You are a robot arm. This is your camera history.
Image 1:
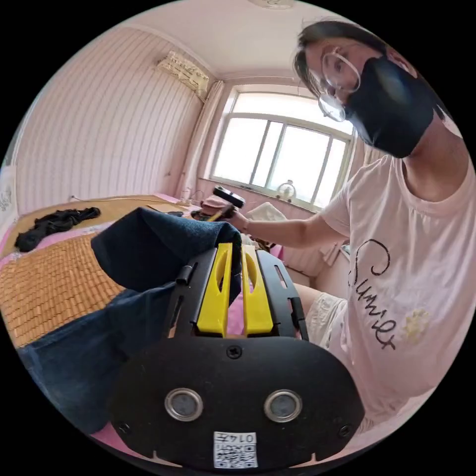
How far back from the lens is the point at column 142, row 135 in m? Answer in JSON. {"answer_m": 1.14}
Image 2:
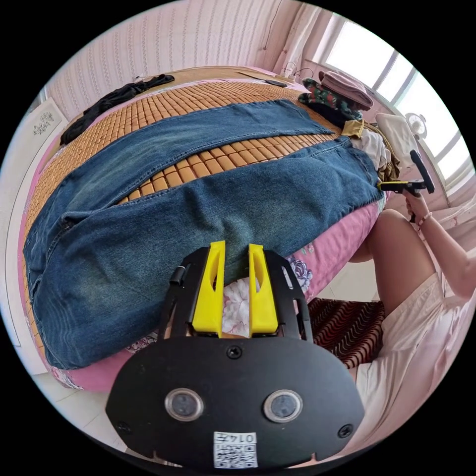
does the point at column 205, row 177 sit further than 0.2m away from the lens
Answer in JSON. {"answer": false}
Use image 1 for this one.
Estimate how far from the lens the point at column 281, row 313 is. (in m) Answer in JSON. {"answer_m": 0.07}
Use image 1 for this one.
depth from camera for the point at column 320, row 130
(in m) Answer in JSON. {"answer_m": 1.29}
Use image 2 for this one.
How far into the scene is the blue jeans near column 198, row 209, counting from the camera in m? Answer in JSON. {"answer_m": 0.16}
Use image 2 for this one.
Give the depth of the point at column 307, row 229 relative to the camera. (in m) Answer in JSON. {"answer_m": 0.18}
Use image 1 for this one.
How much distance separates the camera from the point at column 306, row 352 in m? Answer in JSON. {"answer_m": 0.04}
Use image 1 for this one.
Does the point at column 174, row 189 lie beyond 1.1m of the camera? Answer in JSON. {"answer": true}
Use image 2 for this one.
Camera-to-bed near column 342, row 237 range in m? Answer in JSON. {"answer_m": 0.20}
